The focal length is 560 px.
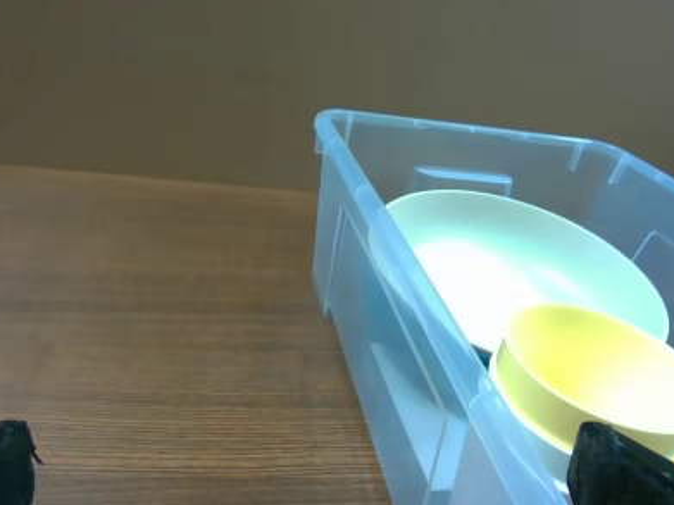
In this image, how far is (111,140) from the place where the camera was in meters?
0.573

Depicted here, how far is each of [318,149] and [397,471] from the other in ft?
0.770

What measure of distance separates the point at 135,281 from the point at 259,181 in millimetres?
230

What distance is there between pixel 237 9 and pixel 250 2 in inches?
0.58

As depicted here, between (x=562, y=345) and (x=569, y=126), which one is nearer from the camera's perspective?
(x=562, y=345)

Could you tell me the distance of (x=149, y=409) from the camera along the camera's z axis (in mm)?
322

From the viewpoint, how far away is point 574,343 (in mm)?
255

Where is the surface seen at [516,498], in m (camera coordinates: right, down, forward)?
(0.050, 0.070, 0.161)

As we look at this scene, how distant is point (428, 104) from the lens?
2.003 ft

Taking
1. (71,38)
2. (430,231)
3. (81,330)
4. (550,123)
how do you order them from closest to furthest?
(81,330), (430,231), (71,38), (550,123)

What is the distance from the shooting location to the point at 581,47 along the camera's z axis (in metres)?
0.605

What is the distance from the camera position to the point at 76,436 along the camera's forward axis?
295 millimetres

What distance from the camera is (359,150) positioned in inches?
17.80

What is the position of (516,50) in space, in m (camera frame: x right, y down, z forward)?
(0.187, -0.212, 0.596)

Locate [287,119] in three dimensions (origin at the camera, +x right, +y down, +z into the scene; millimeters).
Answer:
(-54, -141, 594)

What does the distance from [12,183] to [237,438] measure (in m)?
0.383

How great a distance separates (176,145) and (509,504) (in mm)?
513

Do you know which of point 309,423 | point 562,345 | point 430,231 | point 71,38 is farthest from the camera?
point 71,38

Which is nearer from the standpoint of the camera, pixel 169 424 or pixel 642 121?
pixel 169 424

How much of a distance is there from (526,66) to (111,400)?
1.720ft

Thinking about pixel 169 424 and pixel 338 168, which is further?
pixel 338 168

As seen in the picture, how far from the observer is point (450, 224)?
1.536 ft

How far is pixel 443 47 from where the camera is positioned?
1.909ft
